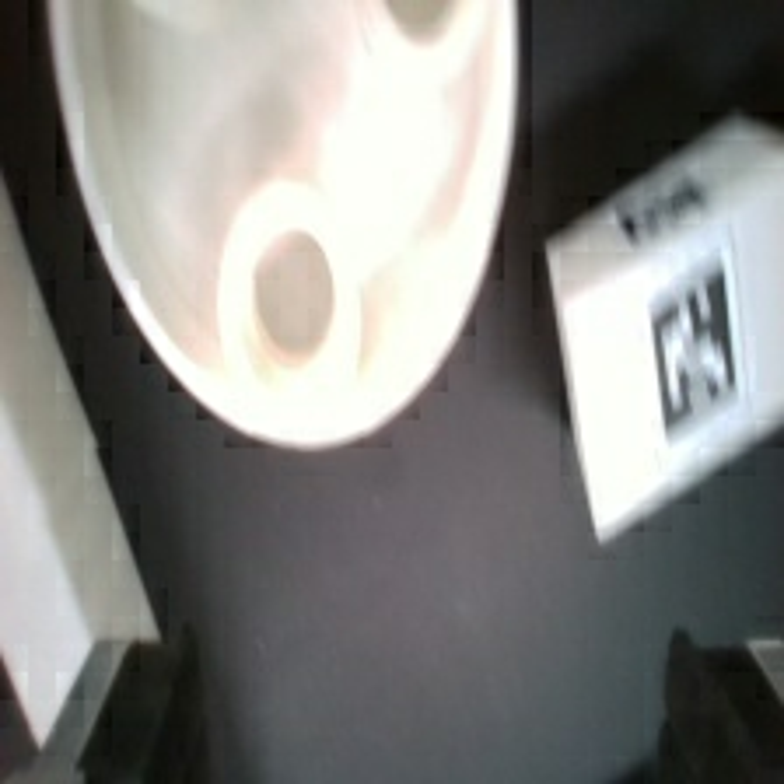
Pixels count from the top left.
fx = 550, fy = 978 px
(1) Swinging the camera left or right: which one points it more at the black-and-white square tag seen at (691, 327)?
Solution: right
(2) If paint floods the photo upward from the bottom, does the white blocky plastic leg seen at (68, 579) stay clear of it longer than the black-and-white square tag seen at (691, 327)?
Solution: no
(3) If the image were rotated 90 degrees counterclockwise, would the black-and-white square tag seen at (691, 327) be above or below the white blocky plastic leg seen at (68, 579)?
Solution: above
